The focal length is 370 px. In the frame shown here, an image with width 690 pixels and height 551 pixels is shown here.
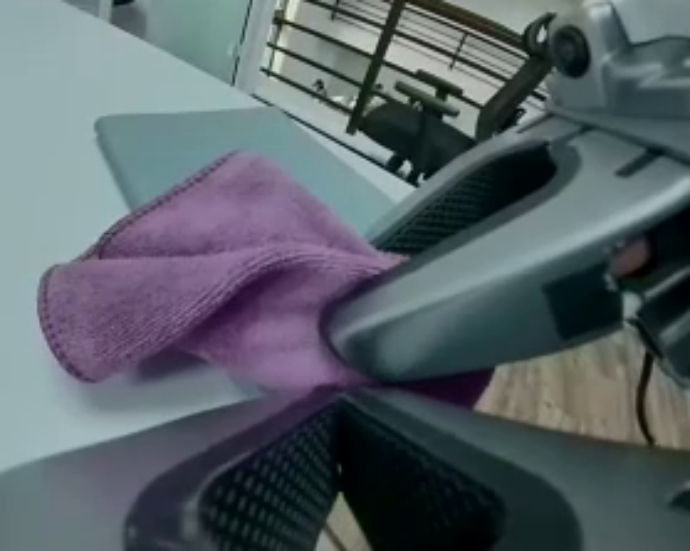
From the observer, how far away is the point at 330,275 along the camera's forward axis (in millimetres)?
107

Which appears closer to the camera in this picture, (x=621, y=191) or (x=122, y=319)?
(x=621, y=191)

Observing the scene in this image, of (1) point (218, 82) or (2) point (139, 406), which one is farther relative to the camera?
(1) point (218, 82)

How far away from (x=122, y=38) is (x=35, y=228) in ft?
1.248

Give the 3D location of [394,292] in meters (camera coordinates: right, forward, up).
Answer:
(0.013, 0.097, -0.005)

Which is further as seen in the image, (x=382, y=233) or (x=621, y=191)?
(x=382, y=233)

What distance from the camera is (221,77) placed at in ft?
7.070

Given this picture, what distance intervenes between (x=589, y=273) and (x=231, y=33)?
252.4cm

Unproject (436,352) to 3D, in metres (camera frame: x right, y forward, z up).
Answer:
(0.024, 0.097, -0.020)

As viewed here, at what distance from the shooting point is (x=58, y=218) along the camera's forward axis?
0.511 ft

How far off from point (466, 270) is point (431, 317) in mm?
14

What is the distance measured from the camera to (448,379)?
115mm

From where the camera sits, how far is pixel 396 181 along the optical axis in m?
0.303

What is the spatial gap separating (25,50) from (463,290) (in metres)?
0.466

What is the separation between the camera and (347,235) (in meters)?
0.118

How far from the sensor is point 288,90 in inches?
99.72

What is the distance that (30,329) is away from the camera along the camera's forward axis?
11.7 centimetres
